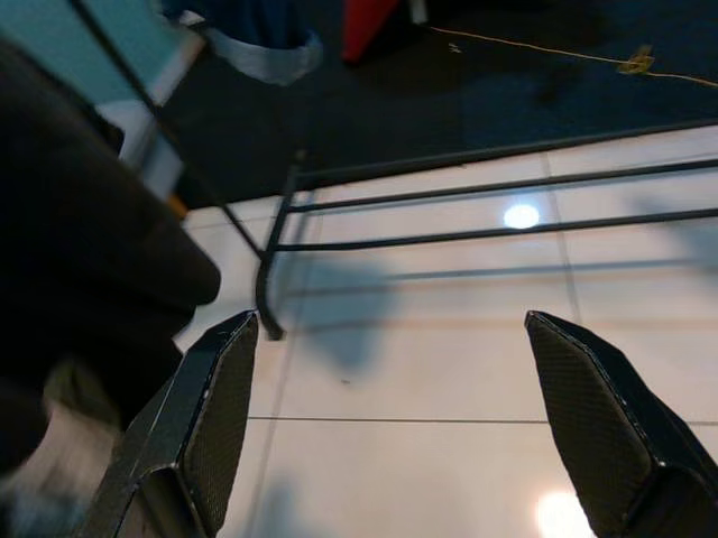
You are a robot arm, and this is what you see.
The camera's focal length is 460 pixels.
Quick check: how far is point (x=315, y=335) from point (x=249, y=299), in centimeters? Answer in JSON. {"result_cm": 19.0}
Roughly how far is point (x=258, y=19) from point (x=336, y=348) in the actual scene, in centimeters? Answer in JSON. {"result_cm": 59.1}
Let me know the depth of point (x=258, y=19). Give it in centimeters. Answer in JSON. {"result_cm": 40.8}
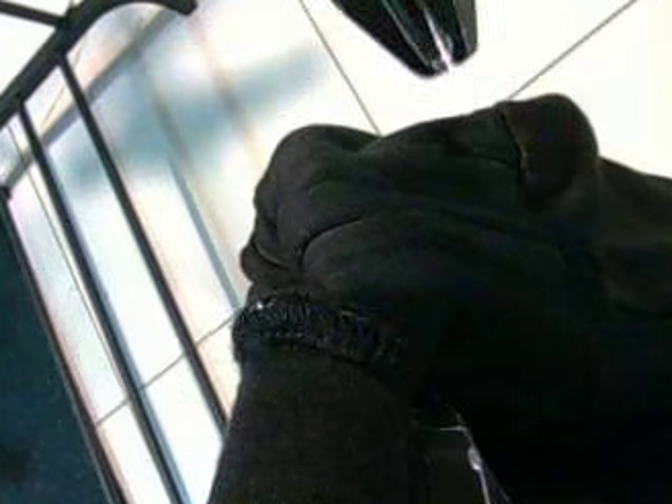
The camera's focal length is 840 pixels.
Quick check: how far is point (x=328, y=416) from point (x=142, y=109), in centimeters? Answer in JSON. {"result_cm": 113.2}
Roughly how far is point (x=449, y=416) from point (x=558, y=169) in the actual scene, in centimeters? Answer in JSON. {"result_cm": 6.3}
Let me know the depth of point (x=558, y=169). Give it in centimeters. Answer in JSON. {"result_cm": 14.2}
